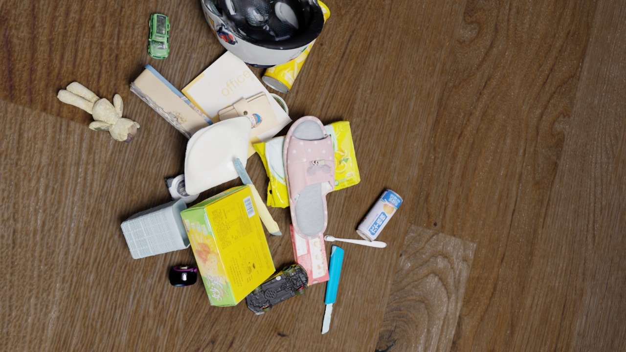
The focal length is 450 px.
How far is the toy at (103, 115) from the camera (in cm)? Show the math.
Edges: (58, 92), (139, 127)
Real size: about 17.3 cm
Size in pixels = sqrt((139 - 58)^2 + (127 - 92)^2) = 88 px
Depth = focal length * real size / size in pixels = 450 * 17.3 / 88 = 88.5 cm
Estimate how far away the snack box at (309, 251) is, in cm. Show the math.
Edges: (289, 224), (328, 280)
Real size: about 16.2 cm
Size in pixels = sqrt((328 - 289)^2 + (280 - 224)^2) = 68 px
Depth = focal length * real size / size in pixels = 450 * 16.2 / 68 = 107.2 cm
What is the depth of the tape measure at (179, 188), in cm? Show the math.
Edges: (176, 176), (188, 203)
Real size: about 6.4 cm
Size in pixels = sqrt((188 - 176)^2 + (203 - 176)^2) = 30 px
Depth = focal length * real size / size in pixels = 450 * 6.4 / 30 = 96.0 cm
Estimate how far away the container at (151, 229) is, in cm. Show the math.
Edges: (124, 236), (183, 223)
Real size: about 12.2 cm
Size in pixels = sqrt((183 - 124)^2 + (236 - 223)^2) = 60 px
Depth = focal length * real size / size in pixels = 450 * 12.2 / 60 = 91.5 cm
